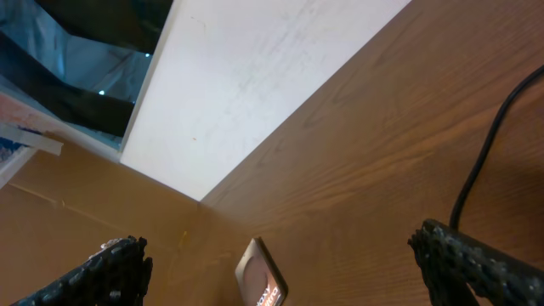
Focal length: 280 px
the phone at (262,280) or the charger at (487,144) closer to end-of-arm tool = The charger
